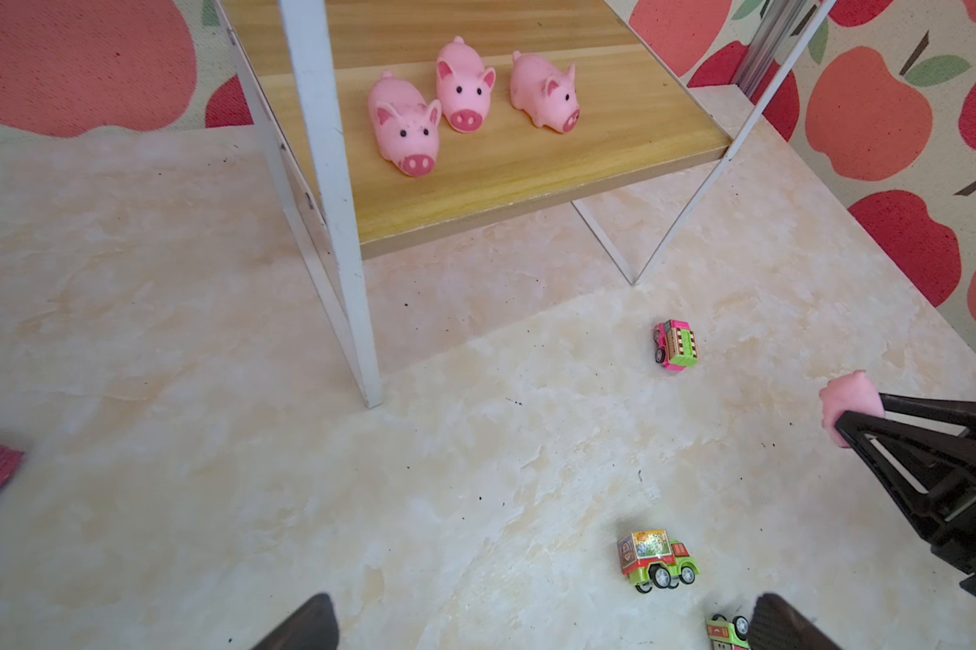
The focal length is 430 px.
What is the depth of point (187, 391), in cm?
30.3
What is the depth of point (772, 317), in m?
0.487
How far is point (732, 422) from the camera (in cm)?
40.7
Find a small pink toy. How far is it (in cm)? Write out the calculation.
Pixel: (405, 122)
Endpoints: (384, 157), (422, 96)
Apparent size = √((422 − 384)² + (157 − 96)²) = 72 px
Actual size ≈ 3.5 cm
Depth = focal length × actual size ÷ apparent size = 430 × 3.5 ÷ 72 = 20.9 cm
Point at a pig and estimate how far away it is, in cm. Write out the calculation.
Pixel: (464, 80)
Endpoints: (437, 84), (494, 84)
Apparent size = 494 − 437 = 57 px
Actual size ≈ 3.1 cm
Depth = focal length × actual size ÷ apparent size = 430 × 3.1 ÷ 57 = 23.4 cm
